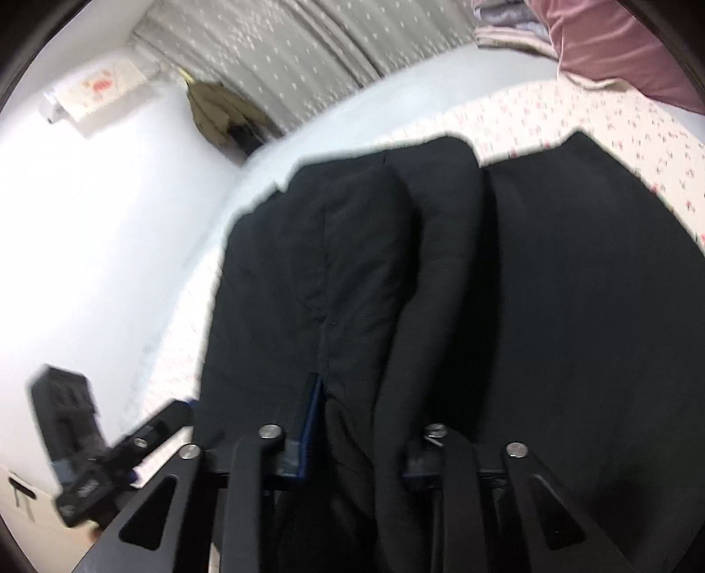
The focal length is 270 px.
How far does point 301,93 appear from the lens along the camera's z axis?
1.653 meters

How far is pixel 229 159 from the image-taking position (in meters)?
1.875

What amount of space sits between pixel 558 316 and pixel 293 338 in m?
0.145

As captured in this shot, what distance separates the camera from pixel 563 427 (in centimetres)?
9.0

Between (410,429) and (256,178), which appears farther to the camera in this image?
(256,178)

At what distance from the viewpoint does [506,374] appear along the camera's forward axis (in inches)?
4.77

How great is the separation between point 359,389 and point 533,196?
179 millimetres

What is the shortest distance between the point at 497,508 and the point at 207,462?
0.279 feet

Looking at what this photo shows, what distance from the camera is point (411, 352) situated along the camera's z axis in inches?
4.12

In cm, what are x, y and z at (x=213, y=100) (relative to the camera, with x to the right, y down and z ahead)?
(-112.2, -166.2, 144.8)

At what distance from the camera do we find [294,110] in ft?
5.865

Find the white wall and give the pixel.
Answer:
(110, 220)

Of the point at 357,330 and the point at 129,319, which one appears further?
the point at 129,319

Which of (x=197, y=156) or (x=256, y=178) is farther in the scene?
(x=197, y=156)

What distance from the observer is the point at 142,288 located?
1.185 m

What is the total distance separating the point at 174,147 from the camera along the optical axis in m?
1.436

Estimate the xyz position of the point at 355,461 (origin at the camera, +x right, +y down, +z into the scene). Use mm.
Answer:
(0, 59, 96)

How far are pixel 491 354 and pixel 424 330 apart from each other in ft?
0.169
